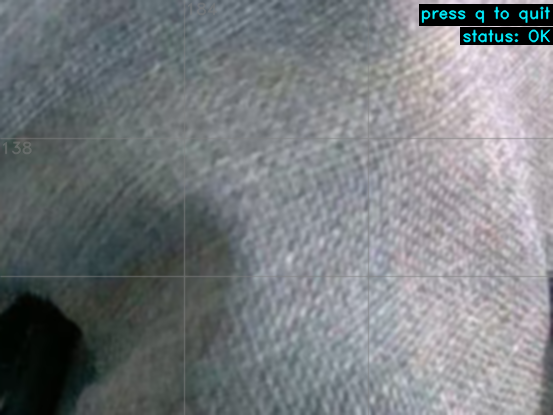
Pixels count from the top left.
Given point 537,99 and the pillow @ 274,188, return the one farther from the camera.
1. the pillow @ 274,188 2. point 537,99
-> 2
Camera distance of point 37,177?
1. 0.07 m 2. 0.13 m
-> 1
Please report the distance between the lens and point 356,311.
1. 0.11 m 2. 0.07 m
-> 2
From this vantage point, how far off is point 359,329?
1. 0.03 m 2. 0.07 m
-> 2
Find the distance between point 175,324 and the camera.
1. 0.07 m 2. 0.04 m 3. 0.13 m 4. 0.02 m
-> 1
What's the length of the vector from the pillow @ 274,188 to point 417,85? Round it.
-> 0.02 m.
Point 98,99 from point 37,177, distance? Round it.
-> 0.01 m.
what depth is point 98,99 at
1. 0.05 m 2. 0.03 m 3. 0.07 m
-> 3
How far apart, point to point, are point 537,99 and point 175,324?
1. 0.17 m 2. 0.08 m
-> 2
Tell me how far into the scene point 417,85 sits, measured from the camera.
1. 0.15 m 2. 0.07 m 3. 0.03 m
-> 2
